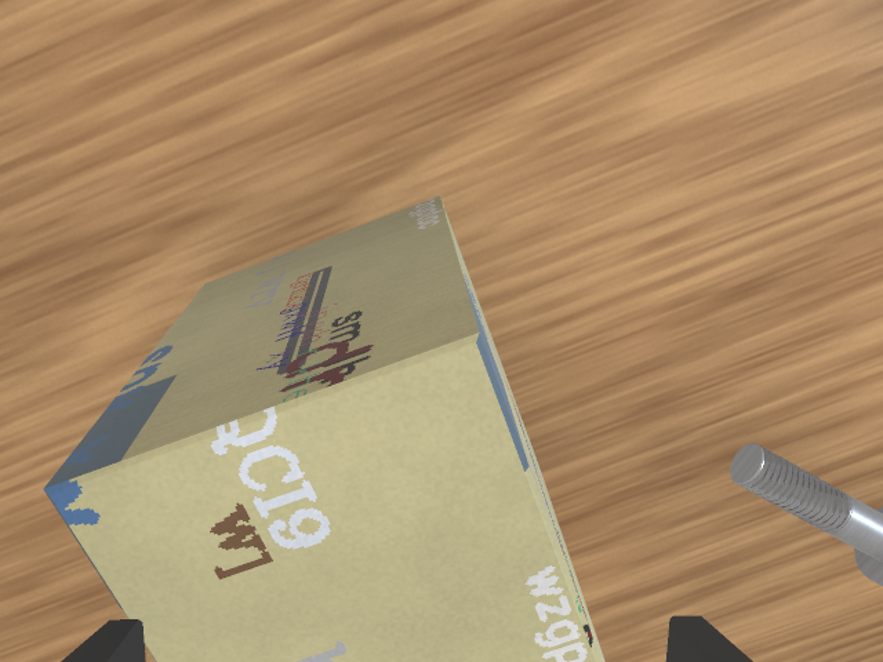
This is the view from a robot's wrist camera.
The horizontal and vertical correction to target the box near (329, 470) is 1.0 centimeters left and 2.6 centimeters up.
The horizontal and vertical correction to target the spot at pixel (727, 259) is 7.8 centimeters right and 4.1 centimeters up.
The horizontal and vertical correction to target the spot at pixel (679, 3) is 6.0 centimeters right and 9.8 centimeters up.
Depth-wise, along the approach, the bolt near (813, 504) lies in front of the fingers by 8.7 centimeters.
